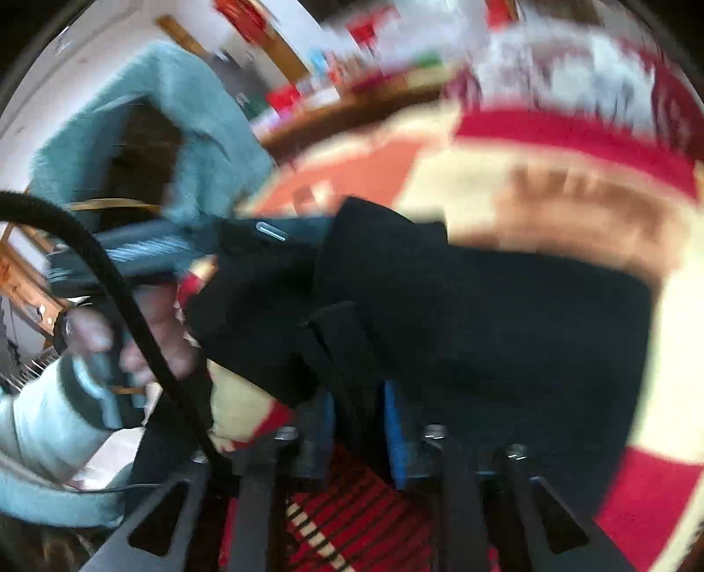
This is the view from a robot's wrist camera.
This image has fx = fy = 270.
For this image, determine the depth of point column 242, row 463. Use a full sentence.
The range from the camera to point column 242, row 463 is 2.7 inches.
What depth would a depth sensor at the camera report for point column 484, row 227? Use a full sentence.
By my estimate, point column 484, row 227 is 7.1 inches from the camera.
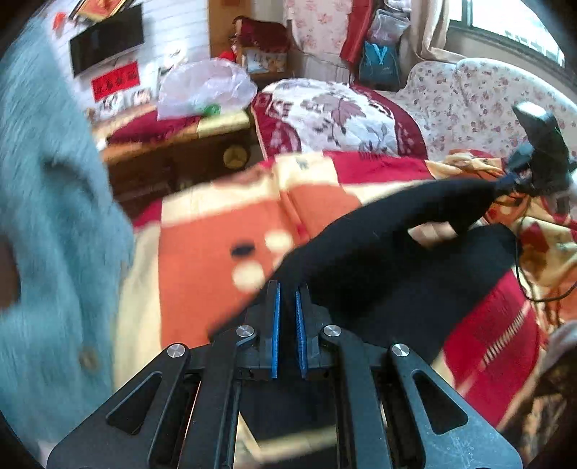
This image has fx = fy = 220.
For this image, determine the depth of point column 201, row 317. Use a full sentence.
The range from the camera to point column 201, row 317 is 8.4 inches.
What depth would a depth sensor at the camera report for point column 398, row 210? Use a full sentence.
By my estimate, point column 398, row 210 is 7.4 inches from the camera.
